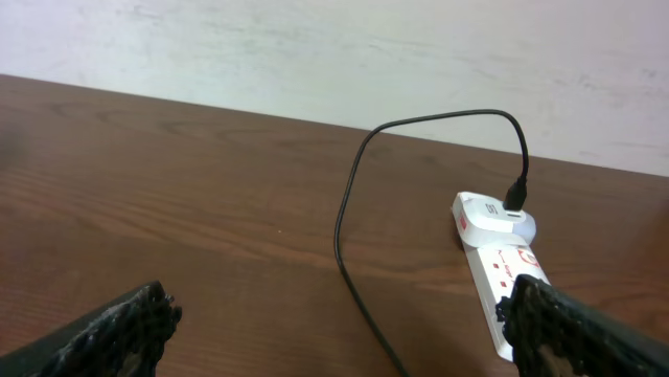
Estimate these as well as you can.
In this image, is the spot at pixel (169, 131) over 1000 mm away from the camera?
No

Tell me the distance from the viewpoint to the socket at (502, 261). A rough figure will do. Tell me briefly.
It's about 320 mm away.

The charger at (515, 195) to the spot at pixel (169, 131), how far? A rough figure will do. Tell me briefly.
They're about 495 mm apart.

